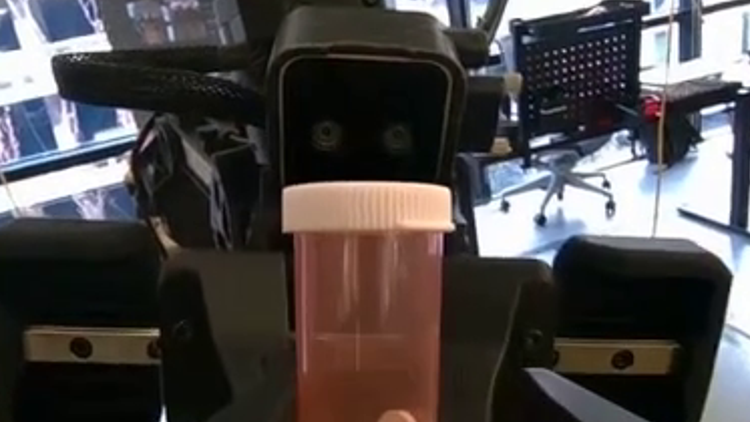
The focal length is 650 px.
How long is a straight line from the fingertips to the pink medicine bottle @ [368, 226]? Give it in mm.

The fingertips are 32mm from the pink medicine bottle @ [368, 226].

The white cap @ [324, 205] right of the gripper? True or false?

False.

